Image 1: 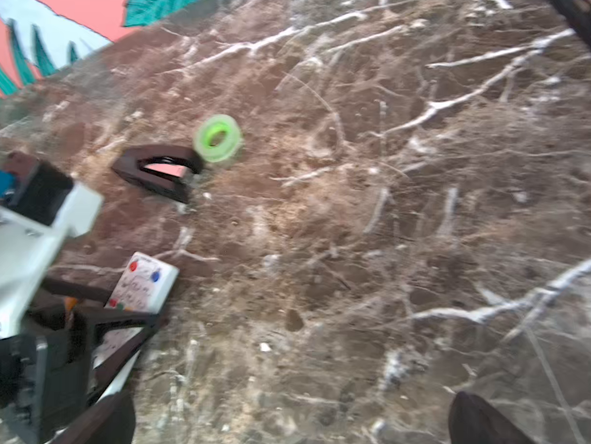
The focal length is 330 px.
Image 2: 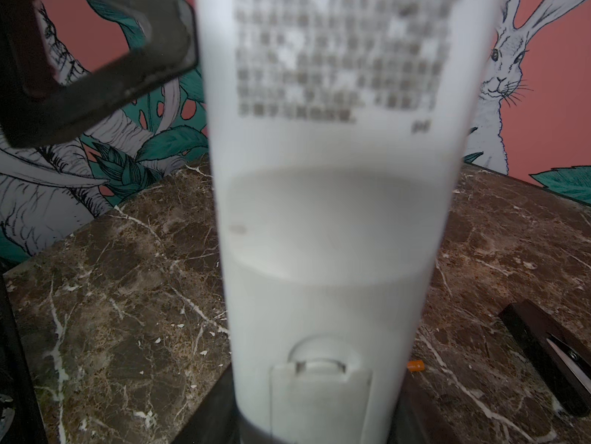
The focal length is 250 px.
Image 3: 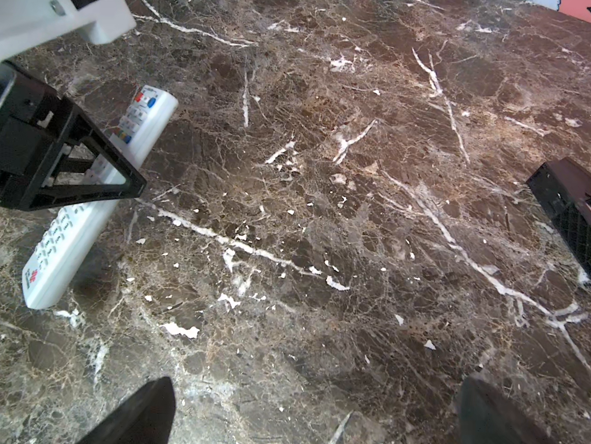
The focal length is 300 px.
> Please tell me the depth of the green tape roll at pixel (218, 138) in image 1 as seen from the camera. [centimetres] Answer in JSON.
{"answer_cm": 36.2}
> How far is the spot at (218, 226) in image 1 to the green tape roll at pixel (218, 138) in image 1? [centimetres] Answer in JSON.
{"answer_cm": 10.0}
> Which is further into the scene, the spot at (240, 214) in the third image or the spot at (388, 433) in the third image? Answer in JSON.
{"answer": "spot at (240, 214) in the third image"}
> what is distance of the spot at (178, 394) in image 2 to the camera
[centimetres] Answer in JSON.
{"answer_cm": 8.5}
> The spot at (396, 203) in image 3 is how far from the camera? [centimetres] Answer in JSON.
{"answer_cm": 29.0}
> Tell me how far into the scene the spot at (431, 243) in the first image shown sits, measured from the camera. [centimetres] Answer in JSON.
{"answer_cm": 25.6}
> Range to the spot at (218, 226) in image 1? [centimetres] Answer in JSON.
{"answer_cm": 32.0}
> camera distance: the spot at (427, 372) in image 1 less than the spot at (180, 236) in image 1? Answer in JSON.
{"answer": true}
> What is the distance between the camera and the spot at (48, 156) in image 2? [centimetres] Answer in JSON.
{"answer_cm": 49.4}
